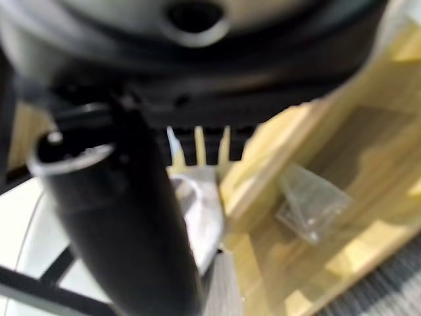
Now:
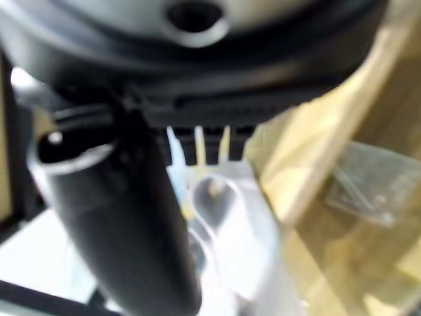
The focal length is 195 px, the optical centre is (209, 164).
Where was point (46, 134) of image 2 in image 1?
on the gripper
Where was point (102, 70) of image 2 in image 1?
on the gripper
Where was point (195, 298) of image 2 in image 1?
on the gripper
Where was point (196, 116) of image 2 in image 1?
on the gripper
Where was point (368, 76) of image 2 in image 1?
[292, 132]
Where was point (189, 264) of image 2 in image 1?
on the gripper
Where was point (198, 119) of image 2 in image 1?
on the gripper
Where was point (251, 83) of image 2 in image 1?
on the gripper
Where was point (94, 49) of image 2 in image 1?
on the gripper
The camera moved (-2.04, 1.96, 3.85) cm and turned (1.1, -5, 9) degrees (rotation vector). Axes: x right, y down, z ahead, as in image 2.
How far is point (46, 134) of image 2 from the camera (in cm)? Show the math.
In image 1: it moves with the camera, so can't triangulate
Estimated depth ~ 5.3 cm
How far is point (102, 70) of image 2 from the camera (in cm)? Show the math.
In image 1: it moves with the camera, so can't triangulate
Estimated depth ~ 4.2 cm
